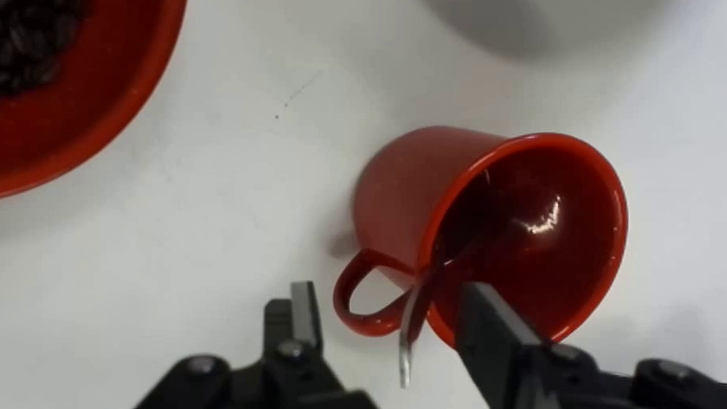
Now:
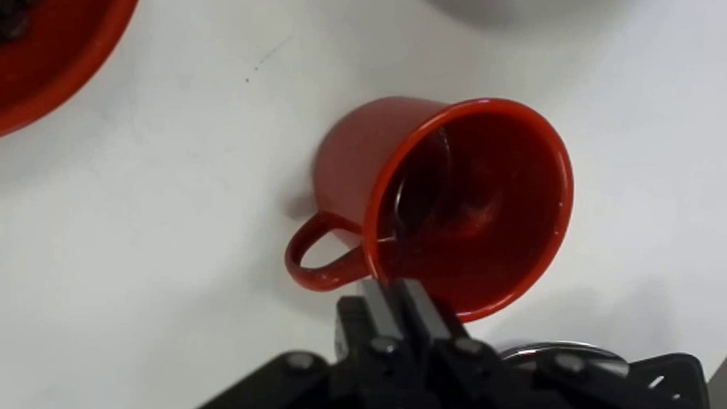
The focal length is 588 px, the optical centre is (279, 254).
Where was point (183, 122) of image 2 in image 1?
[214, 160]
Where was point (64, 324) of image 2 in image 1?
[94, 367]
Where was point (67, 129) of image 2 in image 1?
[98, 171]
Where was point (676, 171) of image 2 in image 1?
[714, 196]
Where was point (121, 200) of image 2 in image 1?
[151, 241]
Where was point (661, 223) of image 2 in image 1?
[700, 249]
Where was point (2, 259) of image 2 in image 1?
[32, 303]
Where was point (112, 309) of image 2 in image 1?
[142, 350]
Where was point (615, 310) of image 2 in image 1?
[654, 339]
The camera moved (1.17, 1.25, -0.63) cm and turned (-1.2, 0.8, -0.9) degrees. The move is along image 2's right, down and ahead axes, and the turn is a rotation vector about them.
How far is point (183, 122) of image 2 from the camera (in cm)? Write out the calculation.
In image 1: (214, 160)
Lens distortion: small
With the camera's turn undone = (214, 160) rotated by (1.2, -0.8, 0.9) degrees = (207, 146)
Disparity in x = 207 - 183 = 24 px
Pixels from centre = 207 - 279 = -72 px
Depth = (focal length · move right - pixels from centre · move ahead) / disparity = (588 · 1.17 - (-72) · (-0.63)) / 24 = (687.96 - 45.36) / 24 = 642.6 / 24 = 26.8 cm
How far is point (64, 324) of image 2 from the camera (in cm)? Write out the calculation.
In image 1: (94, 367)
Lens distortion: small
With the camera's turn undone = (94, 367) rotated by (1.2, -0.8, 0.9) degrees = (84, 352)
Disparity in y = 352 - 324 = 28 px
Pixels from centre = 352 - 254 = 98 px
Depth = (focal length · move down - pixels from centre · move ahead) / disparity = (588 · 1.25 - 98 · (-0.63)) / 28 = (735 - (-61.74)) / 28 = 796.74 / 28 = 28.5 cm
